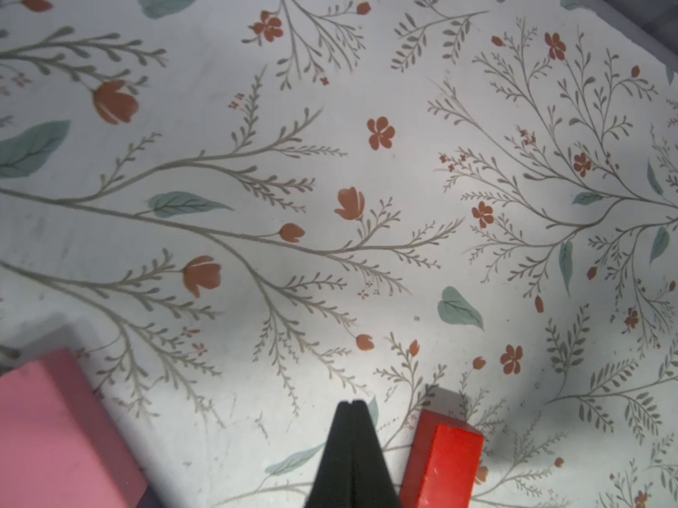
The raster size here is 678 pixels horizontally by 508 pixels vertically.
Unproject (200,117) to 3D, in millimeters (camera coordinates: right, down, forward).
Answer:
(-60, -56, 127)

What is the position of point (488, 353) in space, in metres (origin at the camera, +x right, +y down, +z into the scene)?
(0.085, 0.053, 0.158)

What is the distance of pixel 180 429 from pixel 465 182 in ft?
0.585

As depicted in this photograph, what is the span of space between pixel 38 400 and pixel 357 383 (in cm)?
11.6

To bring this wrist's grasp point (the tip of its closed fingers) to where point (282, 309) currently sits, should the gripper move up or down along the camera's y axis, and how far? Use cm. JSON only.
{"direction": "up", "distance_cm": 2.7}

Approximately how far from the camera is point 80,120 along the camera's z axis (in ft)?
0.379

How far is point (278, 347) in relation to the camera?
5.11 inches

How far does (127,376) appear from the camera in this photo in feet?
0.377

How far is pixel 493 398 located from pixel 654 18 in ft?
1.081

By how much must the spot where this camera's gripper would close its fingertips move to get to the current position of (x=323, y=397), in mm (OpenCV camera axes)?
(-11, 13, 38)

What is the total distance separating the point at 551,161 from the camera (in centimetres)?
17.9

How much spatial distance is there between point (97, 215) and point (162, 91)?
5.5cm

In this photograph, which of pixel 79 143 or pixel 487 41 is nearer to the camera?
pixel 79 143

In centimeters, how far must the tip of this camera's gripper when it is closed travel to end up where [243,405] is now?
5.5

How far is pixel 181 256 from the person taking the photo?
122 millimetres

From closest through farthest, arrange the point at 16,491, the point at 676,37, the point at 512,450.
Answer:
the point at 16,491, the point at 512,450, the point at 676,37

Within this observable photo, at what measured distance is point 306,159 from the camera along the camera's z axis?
13.8 centimetres

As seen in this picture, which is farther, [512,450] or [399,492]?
[512,450]

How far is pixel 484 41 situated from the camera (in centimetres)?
17.0

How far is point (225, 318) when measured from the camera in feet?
0.409

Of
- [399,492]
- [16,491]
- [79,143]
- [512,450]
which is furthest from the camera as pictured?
[512,450]

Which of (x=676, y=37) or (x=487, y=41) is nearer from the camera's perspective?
(x=487, y=41)

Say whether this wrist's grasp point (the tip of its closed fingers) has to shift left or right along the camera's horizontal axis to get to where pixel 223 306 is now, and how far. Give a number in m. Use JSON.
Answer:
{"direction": "left", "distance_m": 0.053}

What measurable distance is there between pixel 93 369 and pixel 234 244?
68 millimetres

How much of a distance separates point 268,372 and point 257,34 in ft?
0.482

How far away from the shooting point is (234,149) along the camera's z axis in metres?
0.130

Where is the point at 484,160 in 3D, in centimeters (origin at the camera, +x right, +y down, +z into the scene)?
(8.6, -5.2, 16.5)
